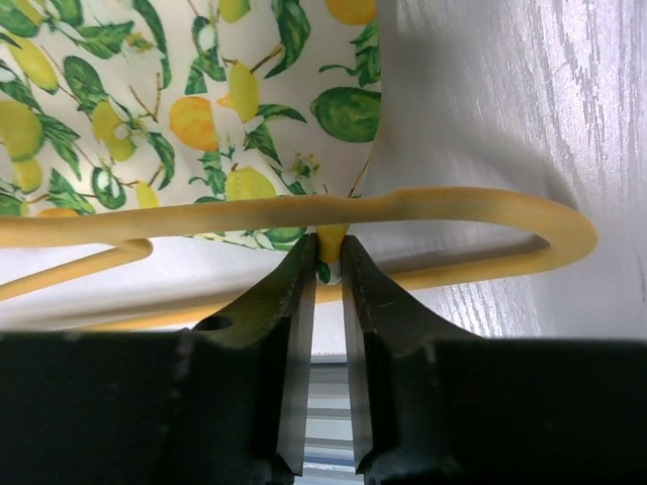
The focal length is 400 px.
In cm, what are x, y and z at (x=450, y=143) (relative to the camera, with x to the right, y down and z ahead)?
(4.5, -2.6, 13.1)

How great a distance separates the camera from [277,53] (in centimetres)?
11.3

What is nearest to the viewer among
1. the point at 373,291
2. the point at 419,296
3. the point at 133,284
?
the point at 373,291

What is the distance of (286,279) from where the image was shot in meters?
0.102

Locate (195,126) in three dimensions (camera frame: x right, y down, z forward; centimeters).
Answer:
(-4.1, -3.4, 14.5)

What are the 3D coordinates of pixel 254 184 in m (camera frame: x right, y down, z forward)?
(-0.021, -0.014, 0.149)

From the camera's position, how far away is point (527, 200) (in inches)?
4.63

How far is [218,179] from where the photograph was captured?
0.506 ft

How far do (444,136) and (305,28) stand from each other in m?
0.055

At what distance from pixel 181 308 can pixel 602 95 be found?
199 mm

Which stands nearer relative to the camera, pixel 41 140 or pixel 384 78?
pixel 384 78

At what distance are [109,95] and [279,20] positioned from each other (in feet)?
0.244

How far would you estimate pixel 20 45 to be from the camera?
0.487 feet

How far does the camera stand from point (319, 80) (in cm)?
11.5

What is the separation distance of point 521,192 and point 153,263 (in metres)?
0.166

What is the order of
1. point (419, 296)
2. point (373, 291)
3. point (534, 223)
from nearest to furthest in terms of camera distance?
point (373, 291), point (534, 223), point (419, 296)

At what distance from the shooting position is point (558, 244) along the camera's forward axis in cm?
12.9

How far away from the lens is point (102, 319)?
0.776 ft

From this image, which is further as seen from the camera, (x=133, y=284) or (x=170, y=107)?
(x=133, y=284)

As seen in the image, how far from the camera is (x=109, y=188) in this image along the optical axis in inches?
6.85

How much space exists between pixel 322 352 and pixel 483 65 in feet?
0.455

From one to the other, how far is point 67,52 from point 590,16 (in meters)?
0.164

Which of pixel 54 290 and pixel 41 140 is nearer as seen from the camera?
pixel 41 140
